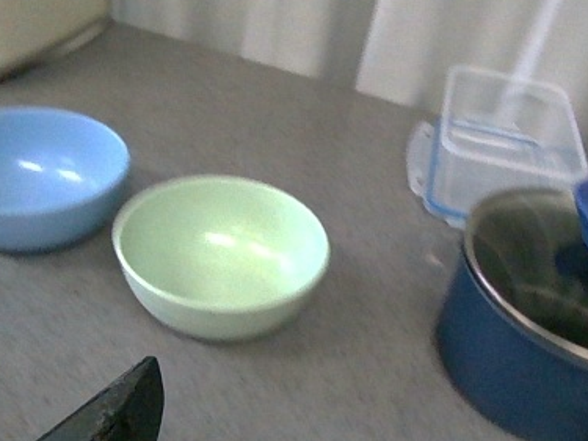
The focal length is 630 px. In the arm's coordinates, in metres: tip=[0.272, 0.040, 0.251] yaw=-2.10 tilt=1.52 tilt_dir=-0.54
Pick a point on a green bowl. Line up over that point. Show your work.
Green bowl: at (220, 253)
Going straight down, the gripper lands: below the image
Error right in the image ≈ -0.077 m
Error up in the image ≈ 0.302 m
Image right, in the arm's axes = (cos(yaw), sin(yaw)) = (cos(-2.10), sin(-2.10)) = (-0.505, -0.863)
Image up, in the arm's axes = (-sin(yaw), cos(yaw)) = (0.863, -0.505)
Move = error right * image right + error up * image up = -0.077 * (-0.505, -0.863) + 0.302 * (0.863, -0.505) = (0.300, -0.086) m
Goal = tip + move = (0.272, 0.040) + (0.300, -0.086) = (0.572, -0.046) m
Length of the move = sqrt(0.300^2 + (-0.086)^2) = 0.312 m
Lined up already (within 0.02 m)? 0.312 >= 0.02, so no
